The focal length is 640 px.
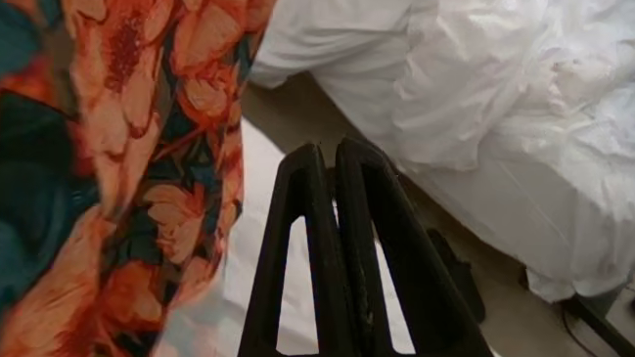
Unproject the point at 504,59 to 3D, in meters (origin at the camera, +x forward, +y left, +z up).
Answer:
(1.194, -0.341, 0.220)

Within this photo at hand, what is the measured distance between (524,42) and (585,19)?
0.246 m

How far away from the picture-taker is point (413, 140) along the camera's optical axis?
4.243ft

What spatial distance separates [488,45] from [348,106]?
392mm

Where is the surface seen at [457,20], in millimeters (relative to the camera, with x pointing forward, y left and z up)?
(1191, -255, 293)

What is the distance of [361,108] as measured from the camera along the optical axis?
1.451 meters

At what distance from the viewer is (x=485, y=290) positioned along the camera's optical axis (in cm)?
169.0

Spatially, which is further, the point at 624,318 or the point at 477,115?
the point at 624,318

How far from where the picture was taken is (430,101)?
48.44 inches

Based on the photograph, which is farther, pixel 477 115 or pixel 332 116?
pixel 332 116

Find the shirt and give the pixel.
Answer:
(39,153)

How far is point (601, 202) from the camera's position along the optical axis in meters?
1.188

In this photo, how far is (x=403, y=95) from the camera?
1.258m

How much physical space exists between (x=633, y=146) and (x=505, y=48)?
1.036 feet

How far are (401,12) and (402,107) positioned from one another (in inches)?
7.58

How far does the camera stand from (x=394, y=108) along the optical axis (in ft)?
4.228

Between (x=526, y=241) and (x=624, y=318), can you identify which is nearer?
(x=526, y=241)

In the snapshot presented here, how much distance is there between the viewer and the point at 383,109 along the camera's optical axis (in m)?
1.389
